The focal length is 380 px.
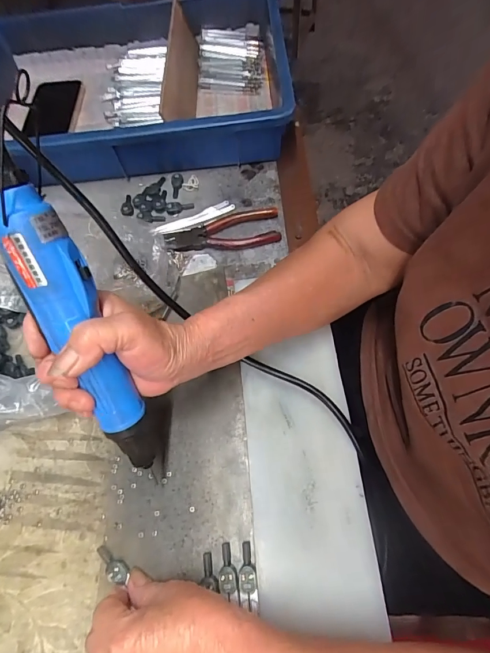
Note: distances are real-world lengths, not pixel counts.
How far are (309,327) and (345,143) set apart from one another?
1.156 metres

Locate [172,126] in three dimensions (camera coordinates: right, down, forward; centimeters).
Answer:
(-8.1, -22.3, 42.1)

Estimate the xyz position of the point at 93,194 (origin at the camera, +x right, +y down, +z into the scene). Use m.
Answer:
(-0.197, -0.172, 0.490)

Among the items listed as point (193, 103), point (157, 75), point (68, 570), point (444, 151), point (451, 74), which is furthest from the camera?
point (451, 74)

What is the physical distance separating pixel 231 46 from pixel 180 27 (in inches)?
3.56

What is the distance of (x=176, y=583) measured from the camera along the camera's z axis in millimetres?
272

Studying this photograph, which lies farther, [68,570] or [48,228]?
[68,570]

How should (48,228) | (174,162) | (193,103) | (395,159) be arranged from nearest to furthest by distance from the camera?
(48,228) → (174,162) → (193,103) → (395,159)

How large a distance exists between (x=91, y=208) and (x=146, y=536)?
26.9 centimetres

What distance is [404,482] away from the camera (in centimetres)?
36.3

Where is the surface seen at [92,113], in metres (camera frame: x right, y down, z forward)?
(-0.216, -0.302, 0.535)

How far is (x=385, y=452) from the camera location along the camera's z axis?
0.377 m

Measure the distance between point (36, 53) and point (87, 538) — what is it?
2.180 feet

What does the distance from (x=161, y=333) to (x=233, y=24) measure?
53.2 cm

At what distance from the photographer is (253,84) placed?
52.9 cm

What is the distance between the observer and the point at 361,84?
4.390 feet

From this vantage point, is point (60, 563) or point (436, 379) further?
point (60, 563)

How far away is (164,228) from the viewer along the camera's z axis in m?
0.453

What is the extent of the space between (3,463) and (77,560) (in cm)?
11.5

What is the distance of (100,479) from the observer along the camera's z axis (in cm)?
34.2

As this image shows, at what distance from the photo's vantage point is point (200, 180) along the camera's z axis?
0.484 m

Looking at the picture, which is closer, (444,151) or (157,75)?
(444,151)

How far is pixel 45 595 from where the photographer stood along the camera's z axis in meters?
0.306
